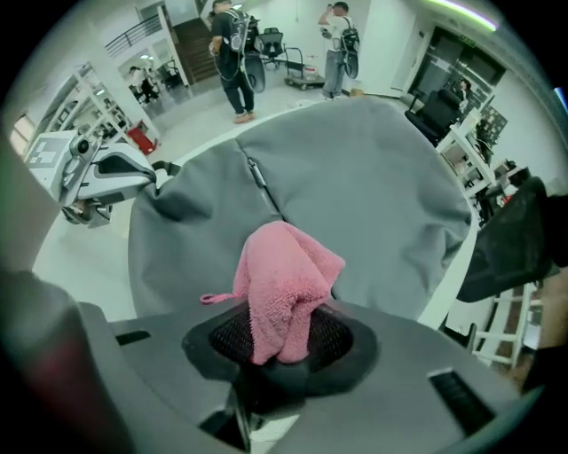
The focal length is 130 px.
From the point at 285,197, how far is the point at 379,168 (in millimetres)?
133

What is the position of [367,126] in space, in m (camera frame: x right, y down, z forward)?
(0.121, -0.149, 0.143)

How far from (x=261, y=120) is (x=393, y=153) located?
12.05 inches

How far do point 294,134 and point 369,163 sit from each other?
10.3 centimetres

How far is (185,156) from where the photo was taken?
0.812 ft

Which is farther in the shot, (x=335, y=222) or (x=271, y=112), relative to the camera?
(x=271, y=112)

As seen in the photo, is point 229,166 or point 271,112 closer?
point 229,166

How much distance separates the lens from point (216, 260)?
127mm

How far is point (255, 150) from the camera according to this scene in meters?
0.139

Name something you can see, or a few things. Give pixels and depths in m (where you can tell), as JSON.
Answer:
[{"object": "cloth", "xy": [285, 274]}, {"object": "grey fabric", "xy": [365, 177], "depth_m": 0.144}]

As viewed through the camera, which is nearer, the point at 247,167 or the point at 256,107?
the point at 247,167

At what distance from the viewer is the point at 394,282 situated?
4.18 inches

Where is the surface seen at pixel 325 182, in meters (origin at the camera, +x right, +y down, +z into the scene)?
(0.047, -0.055, 0.142)

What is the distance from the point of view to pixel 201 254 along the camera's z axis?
0.129 metres

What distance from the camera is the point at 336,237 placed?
127 millimetres

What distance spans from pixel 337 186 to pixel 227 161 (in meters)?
0.130

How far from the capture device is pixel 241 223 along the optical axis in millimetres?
134

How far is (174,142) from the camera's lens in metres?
1.500
